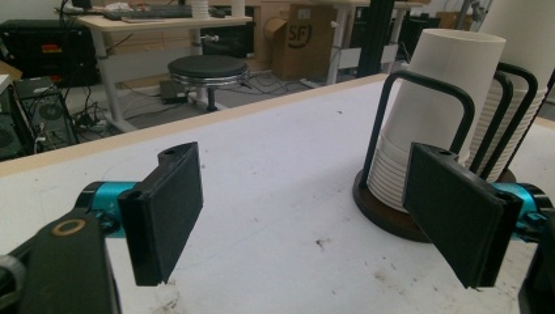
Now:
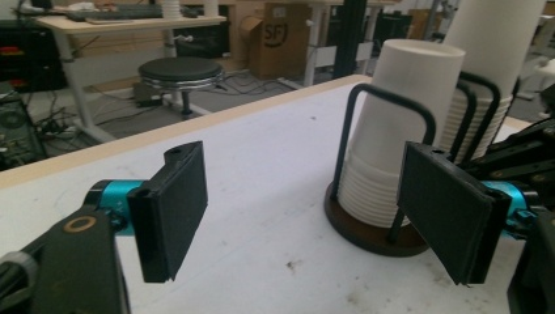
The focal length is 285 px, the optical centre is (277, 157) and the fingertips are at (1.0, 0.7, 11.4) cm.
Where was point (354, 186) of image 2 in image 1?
[385, 173]
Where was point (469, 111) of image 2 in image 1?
[503, 102]
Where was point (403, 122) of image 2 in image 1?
[441, 108]
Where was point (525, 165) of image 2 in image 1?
out of view
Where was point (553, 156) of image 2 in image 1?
out of view
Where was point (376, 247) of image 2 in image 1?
[403, 232]
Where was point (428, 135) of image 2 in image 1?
[465, 123]
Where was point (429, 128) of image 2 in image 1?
[467, 115]
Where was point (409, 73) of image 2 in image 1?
[448, 59]
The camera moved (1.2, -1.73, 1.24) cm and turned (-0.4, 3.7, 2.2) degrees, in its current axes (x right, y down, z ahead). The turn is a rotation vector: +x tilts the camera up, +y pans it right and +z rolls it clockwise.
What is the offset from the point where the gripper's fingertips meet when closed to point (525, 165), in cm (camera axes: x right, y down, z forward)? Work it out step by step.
Same point in image 1: out of view, so can't triangulate
Estimated depth ≈ 21.5 cm
Right of the camera ≈ 18.9 cm
Down from the camera ≈ 0.6 cm
Offset = (right, down, depth) - fingertips = (18.9, 0.6, 21.5) - (1.0, 0.7, 11.4) = (17.9, -0.1, 10.1) cm
Would the fingertips close on that exact spot? no
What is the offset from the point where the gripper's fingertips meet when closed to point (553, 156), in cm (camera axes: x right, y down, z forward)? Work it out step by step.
Same point in image 1: out of view, so can't triangulate
Estimated depth ≈ 20.9 cm
Right of the camera ≈ 20.4 cm
Down from the camera ≈ 0.0 cm
Offset = (right, down, depth) - fingertips = (20.4, 0.0, 20.9) - (1.0, 0.7, 11.4) = (19.4, -0.7, 9.5) cm
Would the fingertips close on that exact spot? no
